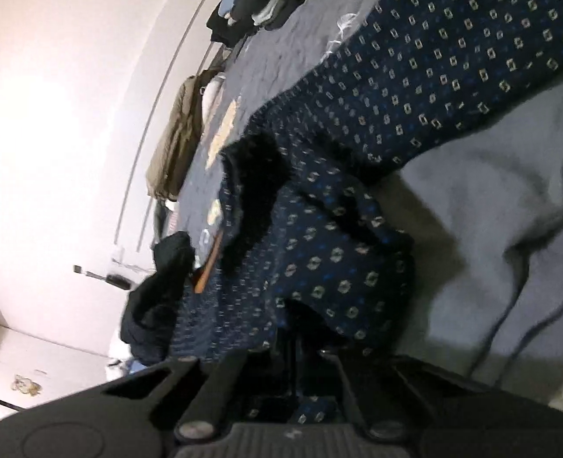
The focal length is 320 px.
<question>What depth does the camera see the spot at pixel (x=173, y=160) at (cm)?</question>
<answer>Roughly 145.5 cm from the viewpoint.</answer>
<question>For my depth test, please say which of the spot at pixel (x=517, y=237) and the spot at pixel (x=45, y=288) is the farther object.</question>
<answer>That would be the spot at pixel (x=45, y=288).</answer>
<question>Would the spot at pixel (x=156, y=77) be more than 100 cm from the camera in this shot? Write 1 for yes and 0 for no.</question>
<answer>1</answer>
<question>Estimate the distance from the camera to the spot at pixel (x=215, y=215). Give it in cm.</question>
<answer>Close to 58.4 cm.</answer>
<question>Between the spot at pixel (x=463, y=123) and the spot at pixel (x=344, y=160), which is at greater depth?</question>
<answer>The spot at pixel (x=344, y=160) is the more distant one.</answer>
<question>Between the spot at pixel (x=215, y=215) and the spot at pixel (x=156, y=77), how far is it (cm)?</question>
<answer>They're about 139.0 cm apart.</answer>
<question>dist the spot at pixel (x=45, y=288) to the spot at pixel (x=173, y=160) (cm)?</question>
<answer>About 152.3 cm.</answer>
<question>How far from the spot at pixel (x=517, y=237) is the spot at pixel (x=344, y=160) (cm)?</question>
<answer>11.3 cm or so.</answer>
